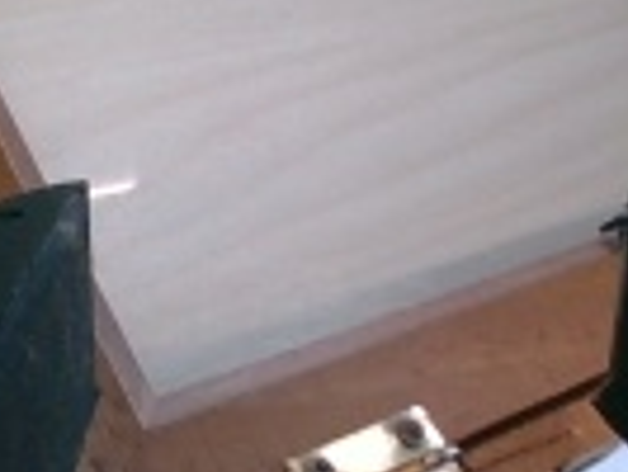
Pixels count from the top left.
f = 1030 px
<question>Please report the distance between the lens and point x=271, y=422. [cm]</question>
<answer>13.7 centimetres</answer>
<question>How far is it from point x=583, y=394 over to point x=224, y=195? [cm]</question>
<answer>8.2 centimetres</answer>
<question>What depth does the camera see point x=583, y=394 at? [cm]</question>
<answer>16.2 centimetres</answer>
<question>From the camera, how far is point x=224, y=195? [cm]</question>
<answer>20.7 centimetres</answer>
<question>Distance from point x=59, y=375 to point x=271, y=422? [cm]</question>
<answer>5.3 centimetres</answer>
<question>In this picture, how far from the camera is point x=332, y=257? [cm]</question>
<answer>20.9 centimetres</answer>
